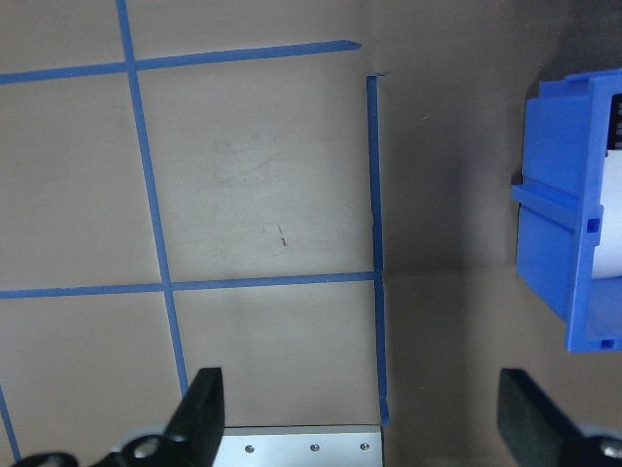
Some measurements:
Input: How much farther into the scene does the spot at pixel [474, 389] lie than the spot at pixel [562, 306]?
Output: 6.0 inches
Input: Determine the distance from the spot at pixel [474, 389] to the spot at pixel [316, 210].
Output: 10.9 inches
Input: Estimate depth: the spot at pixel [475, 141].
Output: 17.8 inches
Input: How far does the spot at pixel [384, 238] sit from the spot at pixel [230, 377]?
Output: 9.7 inches
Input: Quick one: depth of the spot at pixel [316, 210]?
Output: 18.9 inches
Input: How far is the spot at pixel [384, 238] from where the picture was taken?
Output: 19.0 inches
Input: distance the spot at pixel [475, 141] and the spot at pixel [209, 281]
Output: 12.7 inches
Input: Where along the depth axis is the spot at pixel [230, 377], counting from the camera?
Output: 21.2 inches
